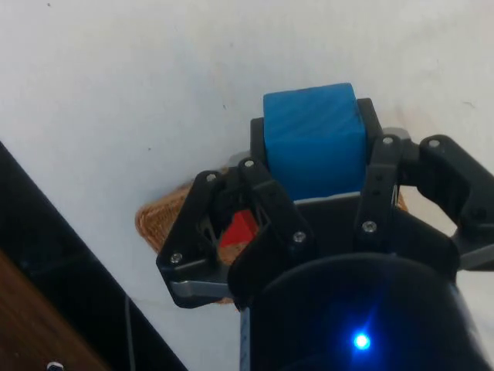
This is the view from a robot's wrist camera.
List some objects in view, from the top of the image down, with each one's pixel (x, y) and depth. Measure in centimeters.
brown wicker basket: [153, 221], 57.3 cm
red block: [243, 228], 53.8 cm

